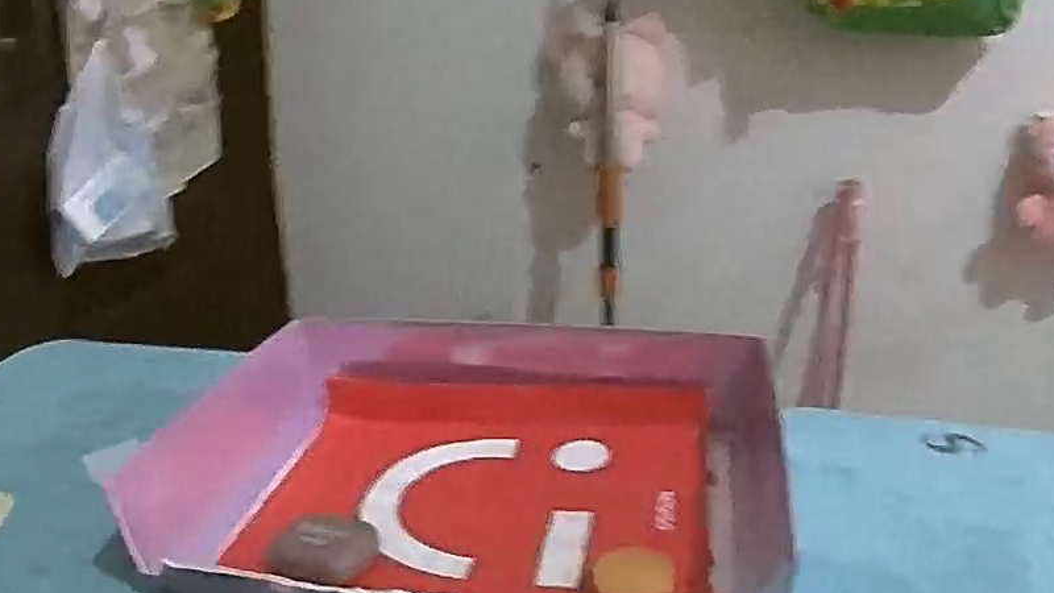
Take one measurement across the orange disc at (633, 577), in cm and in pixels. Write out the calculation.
True span: about 3.9 cm
Edges: (590, 577), (675, 577)
Apparent span = 675 - 590 = 85 px
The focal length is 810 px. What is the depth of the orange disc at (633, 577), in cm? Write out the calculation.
Depth = focal length * true span / apparent span = 810 * 3.9 / 85 = 37.2 cm
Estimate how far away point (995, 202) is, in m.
1.201
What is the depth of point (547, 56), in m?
1.253
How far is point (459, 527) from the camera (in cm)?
43.0
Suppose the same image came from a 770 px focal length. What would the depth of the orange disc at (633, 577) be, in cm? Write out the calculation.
Depth = focal length * true span / apparent span = 770 * 3.9 / 85 = 35.3 cm
